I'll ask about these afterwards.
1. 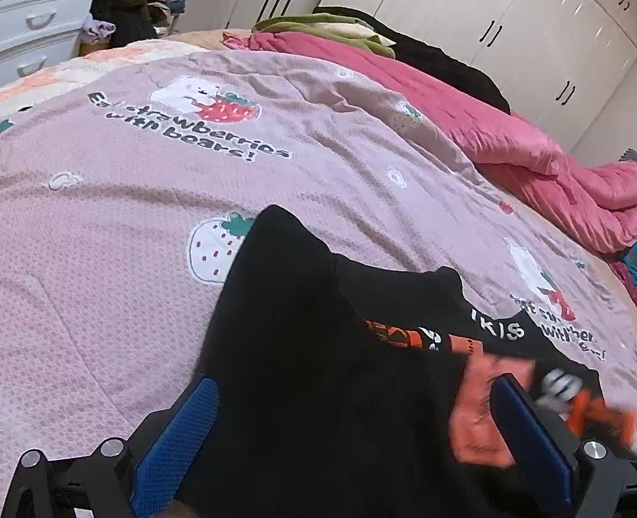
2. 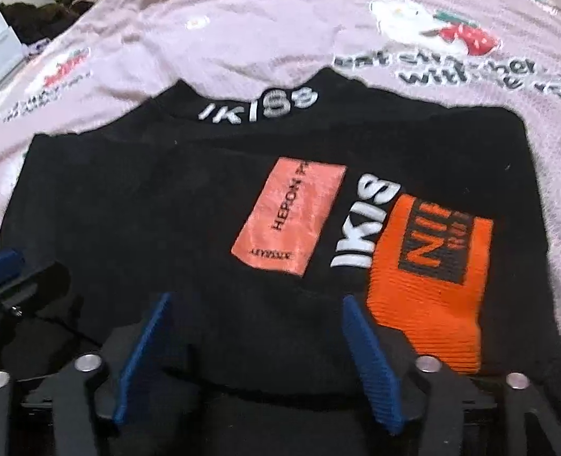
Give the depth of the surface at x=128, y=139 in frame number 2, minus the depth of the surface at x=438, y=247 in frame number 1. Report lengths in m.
-0.139m.
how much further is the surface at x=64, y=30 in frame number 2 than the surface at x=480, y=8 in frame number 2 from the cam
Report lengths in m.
0.868m.
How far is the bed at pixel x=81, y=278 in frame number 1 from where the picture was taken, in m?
0.166m.
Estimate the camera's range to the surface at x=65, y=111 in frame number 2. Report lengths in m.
0.314m.
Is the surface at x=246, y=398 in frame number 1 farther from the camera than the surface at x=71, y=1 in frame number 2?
No.
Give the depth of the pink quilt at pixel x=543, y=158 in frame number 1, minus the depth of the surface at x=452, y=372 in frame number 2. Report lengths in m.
0.739m.
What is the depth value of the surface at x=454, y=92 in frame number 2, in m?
0.220m.
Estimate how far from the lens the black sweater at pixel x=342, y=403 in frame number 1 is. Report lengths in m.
0.164m.
